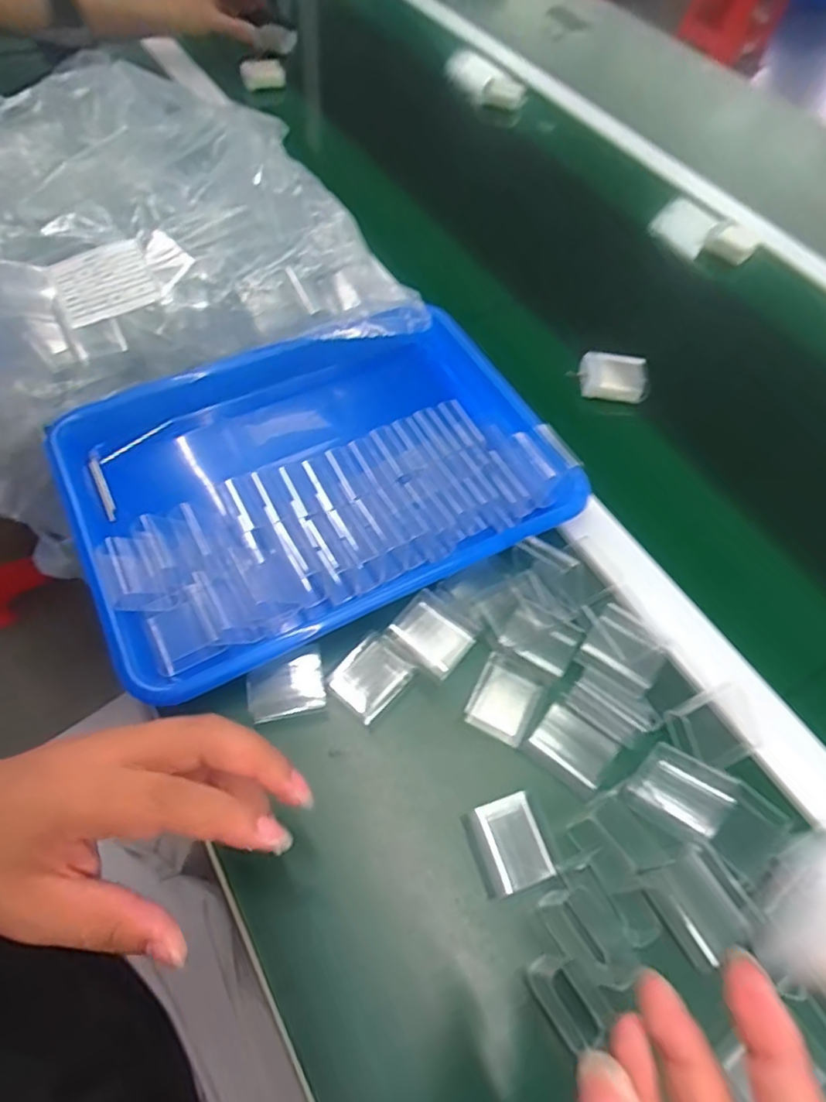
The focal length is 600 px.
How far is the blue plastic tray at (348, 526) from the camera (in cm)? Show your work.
Edges: (106, 647), (553, 431)
Physical size ≈ 36.1 cm
Apparent size = √((553 - 106)² + (647 - 431)²) = 496 px
Depth = focal length · physical size / apparent size = 600 · 36.1 / 496 = 43.7 cm
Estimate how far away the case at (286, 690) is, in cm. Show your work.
Edges: (246, 697), (324, 676)
Physical size ≈ 4.9 cm
Apparent size = √((324 - 246)² + (697 - 676)²) = 81 px
Depth = focal length · physical size / apparent size = 600 · 4.9 / 81 = 36.3 cm
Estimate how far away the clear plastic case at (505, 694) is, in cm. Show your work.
Edges: (523, 667), (486, 735)
Physical size ≈ 4.7 cm
Apparent size = √((523 - 486)² + (735 - 667)²) = 77 px
Depth = focal length · physical size / apparent size = 600 · 4.7 / 77 = 36.6 cm
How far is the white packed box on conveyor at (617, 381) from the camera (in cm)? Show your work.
Edges: (577, 377), (648, 377)
Physical size ≈ 6.1 cm
Apparent size = 648 - 577 = 71 px
Depth = focal length · physical size / apparent size = 600 · 6.1 / 71 = 51.5 cm
